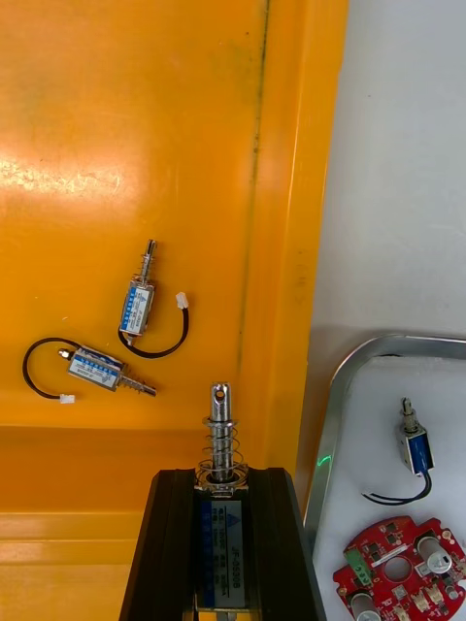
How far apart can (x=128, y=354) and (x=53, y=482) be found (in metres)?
0.08

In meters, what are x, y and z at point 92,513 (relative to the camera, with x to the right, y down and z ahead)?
(-0.062, 0.100, 0.178)

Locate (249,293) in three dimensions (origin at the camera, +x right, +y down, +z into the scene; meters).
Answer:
(0.015, -0.004, 0.226)

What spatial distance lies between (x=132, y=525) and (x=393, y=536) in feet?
0.63

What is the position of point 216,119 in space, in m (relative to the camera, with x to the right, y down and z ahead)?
(-0.004, -0.100, 0.209)

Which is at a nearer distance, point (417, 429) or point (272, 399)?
point (272, 399)

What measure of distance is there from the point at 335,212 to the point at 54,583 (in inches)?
12.11

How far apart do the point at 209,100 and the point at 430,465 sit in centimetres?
25.9

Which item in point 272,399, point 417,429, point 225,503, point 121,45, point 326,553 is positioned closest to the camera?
point 225,503

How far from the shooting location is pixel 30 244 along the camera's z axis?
0.21 m

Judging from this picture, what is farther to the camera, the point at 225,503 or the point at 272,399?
the point at 272,399

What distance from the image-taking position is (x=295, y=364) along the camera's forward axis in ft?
0.56

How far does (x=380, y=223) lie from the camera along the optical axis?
22.9 centimetres

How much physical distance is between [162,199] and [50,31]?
0.329ft

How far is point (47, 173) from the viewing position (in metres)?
0.21

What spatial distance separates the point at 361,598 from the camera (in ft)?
0.87

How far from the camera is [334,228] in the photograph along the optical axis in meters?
0.23

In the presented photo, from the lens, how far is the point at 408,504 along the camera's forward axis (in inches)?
10.45

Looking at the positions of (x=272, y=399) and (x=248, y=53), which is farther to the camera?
(x=248, y=53)

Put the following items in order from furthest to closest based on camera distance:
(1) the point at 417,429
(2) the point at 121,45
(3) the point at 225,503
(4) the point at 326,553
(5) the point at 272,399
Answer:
(4) the point at 326,553, (1) the point at 417,429, (2) the point at 121,45, (5) the point at 272,399, (3) the point at 225,503

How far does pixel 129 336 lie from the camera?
0.724 ft

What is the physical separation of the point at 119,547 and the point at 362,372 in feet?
0.55

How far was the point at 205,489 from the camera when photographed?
9.5 cm
